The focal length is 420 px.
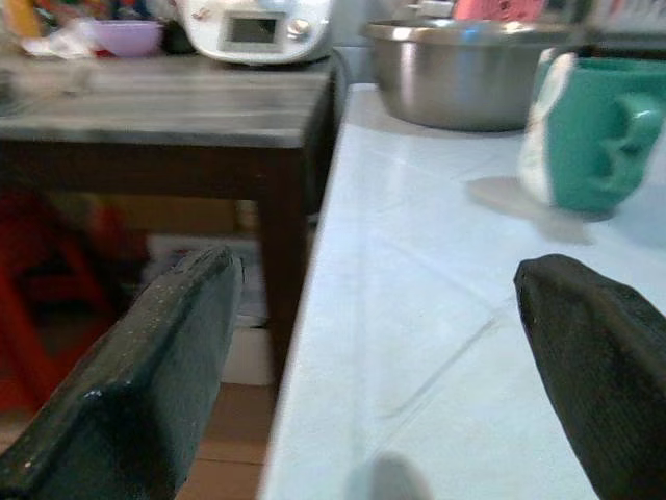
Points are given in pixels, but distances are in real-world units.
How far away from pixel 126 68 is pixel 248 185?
52.8cm

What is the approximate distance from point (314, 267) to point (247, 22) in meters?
0.735

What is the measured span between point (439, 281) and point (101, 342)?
0.185 m

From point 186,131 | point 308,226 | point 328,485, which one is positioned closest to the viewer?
point 328,485

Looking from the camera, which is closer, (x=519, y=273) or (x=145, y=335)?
(x=145, y=335)

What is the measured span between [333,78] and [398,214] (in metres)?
0.620

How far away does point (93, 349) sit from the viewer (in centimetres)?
6.2

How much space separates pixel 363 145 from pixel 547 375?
369 millimetres

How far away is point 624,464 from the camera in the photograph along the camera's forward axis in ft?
0.213

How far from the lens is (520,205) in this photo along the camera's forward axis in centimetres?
30.9

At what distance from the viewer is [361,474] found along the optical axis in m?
0.133

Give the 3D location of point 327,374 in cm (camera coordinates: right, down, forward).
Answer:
(-0.3, 5.3, 16.9)

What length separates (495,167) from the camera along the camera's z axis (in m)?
0.377

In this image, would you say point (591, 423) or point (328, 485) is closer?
point (591, 423)

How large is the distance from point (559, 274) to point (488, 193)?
25.5 centimetres

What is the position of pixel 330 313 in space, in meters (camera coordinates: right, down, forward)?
(-0.002, 0.034, 0.202)

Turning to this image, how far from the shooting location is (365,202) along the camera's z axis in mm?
311

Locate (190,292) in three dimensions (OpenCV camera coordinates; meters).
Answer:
(-0.025, 0.009, 0.074)

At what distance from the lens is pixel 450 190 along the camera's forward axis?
0.333m

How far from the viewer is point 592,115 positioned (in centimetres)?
25.3

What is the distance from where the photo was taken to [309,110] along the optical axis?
550mm

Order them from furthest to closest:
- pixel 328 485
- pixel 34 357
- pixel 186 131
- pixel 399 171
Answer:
pixel 34 357 > pixel 186 131 > pixel 399 171 > pixel 328 485

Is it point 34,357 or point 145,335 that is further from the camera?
point 34,357
